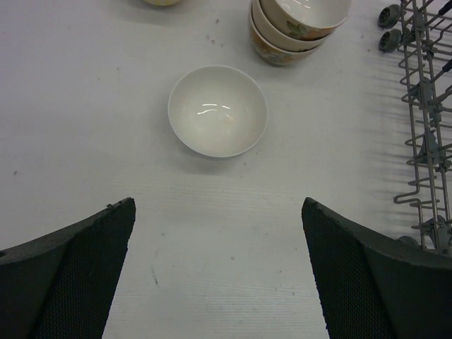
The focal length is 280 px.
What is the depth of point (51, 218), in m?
0.32
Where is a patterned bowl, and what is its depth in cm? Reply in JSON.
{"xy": [275, 56], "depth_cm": 37.4}
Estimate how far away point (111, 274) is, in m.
0.12
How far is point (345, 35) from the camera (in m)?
0.45
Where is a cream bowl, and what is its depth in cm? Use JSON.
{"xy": [330, 14], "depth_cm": 35.3}
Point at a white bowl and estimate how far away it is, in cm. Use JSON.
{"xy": [217, 105], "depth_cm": 38.5}
